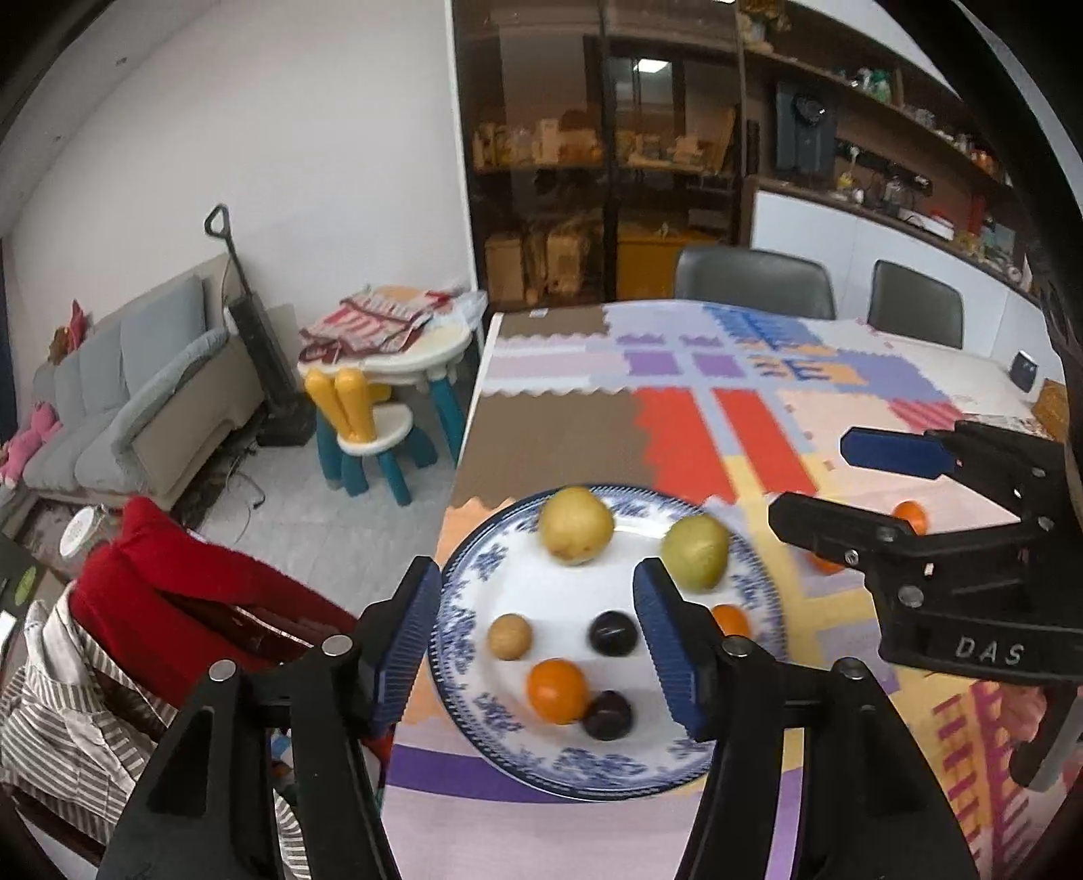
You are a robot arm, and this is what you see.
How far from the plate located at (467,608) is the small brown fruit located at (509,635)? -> 3.9 cm
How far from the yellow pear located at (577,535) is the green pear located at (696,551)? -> 7.2 cm
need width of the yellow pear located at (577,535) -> 4.8 cm
